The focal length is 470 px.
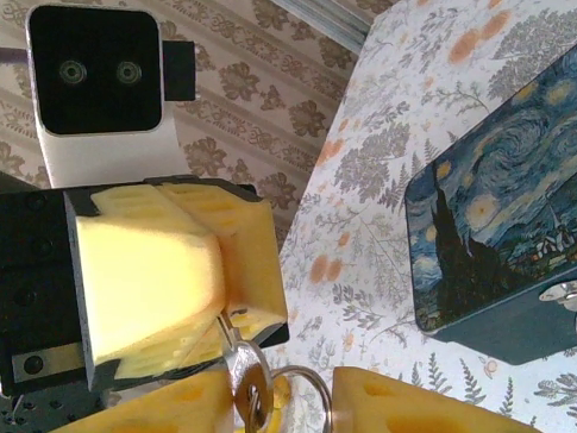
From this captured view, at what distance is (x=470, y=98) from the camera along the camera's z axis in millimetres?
456

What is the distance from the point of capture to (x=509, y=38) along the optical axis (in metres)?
0.440

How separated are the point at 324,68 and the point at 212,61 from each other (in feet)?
0.673

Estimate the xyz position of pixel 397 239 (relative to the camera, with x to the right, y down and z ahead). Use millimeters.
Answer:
(109, 23, 468)

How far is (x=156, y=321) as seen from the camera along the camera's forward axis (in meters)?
0.095

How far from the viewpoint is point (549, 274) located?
0.220 metres

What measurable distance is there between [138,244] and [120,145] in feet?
0.261

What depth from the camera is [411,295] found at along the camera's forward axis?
41.7 centimetres

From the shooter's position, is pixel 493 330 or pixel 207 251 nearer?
pixel 207 251

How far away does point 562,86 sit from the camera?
258mm

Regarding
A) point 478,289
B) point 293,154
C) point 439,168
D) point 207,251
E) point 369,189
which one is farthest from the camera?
point 293,154

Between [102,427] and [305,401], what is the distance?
46.1 centimetres

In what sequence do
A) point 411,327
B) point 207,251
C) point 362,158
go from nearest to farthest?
point 207,251 < point 411,327 < point 362,158

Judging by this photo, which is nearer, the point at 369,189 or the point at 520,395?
the point at 520,395

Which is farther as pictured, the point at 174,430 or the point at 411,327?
the point at 411,327

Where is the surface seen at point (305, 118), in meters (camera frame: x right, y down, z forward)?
(0.029, -0.175, 0.830)

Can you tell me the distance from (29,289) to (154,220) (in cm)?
7.1

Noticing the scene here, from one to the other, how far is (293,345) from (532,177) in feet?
1.274

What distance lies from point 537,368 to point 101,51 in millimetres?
293

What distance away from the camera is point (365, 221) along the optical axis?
1.770 ft

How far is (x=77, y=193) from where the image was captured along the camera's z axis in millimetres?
128

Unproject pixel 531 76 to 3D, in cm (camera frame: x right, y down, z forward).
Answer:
(20.5, -11.8, 39.5)

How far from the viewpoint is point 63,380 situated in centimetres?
15.3
